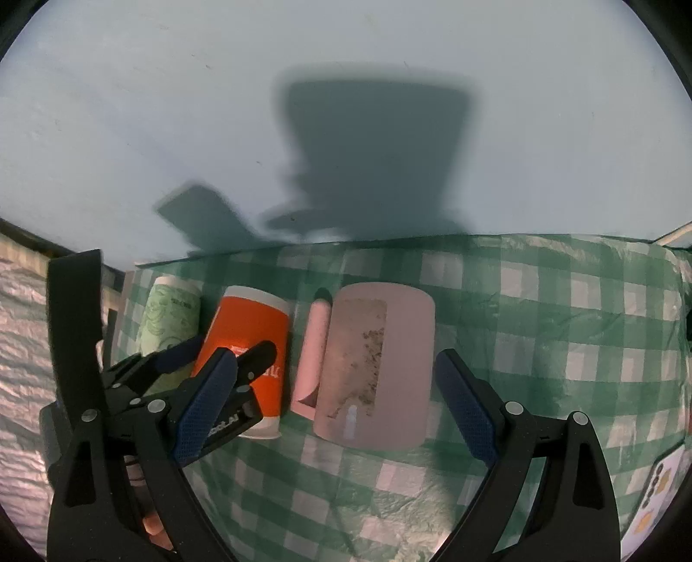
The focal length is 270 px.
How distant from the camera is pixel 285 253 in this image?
26.3cm

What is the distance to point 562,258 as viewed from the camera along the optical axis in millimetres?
163

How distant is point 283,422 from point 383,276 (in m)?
0.157

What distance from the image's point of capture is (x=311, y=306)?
0.778 feet

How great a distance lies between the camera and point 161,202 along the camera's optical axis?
0.615 ft

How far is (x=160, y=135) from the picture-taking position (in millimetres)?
113

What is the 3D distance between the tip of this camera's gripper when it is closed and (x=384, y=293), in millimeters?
44

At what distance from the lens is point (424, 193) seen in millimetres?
158

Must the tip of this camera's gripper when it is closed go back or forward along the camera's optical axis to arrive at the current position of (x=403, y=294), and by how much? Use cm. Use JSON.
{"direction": "forward", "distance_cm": 1.9}

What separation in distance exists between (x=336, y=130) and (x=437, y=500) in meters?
0.263

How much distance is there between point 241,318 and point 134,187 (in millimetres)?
143

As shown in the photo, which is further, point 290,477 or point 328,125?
point 290,477

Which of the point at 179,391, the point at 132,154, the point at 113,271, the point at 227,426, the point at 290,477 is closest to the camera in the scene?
the point at 179,391

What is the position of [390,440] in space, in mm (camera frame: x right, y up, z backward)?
(29, -85, -122)

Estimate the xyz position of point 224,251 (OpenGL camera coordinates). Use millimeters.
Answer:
(-129, 34, -290)

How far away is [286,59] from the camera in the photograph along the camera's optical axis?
0.076m

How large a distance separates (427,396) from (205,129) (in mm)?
197

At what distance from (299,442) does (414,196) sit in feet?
0.713

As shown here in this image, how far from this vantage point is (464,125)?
0.098m

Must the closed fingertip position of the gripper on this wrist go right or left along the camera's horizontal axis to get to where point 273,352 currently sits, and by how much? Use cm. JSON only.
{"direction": "left", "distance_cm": 4.4}

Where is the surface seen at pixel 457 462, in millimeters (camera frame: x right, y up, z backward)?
(93, -139, -154)

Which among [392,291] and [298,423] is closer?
[392,291]

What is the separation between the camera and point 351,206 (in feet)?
0.607

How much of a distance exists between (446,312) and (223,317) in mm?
170

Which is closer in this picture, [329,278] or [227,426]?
[227,426]

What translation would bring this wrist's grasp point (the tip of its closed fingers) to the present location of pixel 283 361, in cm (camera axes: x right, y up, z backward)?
(-4.3, -2.7, -7.1)

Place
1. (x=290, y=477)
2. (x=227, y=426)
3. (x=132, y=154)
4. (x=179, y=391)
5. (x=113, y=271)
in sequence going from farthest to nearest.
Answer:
(x=113, y=271), (x=290, y=477), (x=132, y=154), (x=227, y=426), (x=179, y=391)
